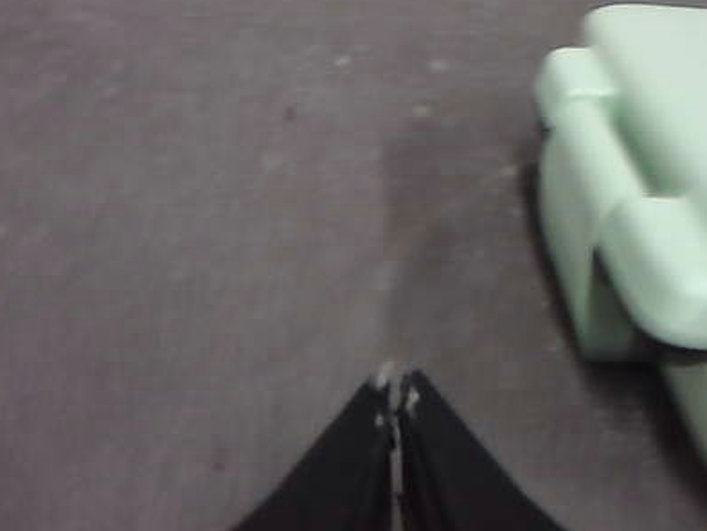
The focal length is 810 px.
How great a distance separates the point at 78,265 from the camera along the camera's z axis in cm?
33.9

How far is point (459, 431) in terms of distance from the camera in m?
0.10

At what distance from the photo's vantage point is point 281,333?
0.31 meters

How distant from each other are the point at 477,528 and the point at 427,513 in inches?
0.46

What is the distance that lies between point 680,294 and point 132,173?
27.0cm

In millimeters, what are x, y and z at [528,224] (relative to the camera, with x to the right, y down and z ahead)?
(82, -19, 377)

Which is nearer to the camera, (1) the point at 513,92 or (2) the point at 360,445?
(2) the point at 360,445

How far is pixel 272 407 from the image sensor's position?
11.07 inches

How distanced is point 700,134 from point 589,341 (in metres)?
0.08

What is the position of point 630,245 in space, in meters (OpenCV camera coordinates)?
(0.083, -0.006, 0.241)

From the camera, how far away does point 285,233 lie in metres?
0.36

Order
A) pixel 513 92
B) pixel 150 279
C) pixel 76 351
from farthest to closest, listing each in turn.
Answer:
pixel 513 92 > pixel 150 279 > pixel 76 351

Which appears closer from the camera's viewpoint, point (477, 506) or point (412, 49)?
point (477, 506)

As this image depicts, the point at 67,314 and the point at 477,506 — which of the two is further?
the point at 67,314

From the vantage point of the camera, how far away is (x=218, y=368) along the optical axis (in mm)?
295

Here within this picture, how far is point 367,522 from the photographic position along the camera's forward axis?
0.306 ft

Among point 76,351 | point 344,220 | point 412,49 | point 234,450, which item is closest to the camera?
point 234,450

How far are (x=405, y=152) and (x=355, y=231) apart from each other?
3.11 inches

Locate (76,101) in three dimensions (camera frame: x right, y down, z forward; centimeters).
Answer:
(-15.3, -9.1, 45.6)

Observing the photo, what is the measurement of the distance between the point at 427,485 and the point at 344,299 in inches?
9.41

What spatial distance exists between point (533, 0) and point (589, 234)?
1.392 feet

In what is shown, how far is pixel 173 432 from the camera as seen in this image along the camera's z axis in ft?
0.89

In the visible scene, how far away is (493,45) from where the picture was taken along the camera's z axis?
555mm
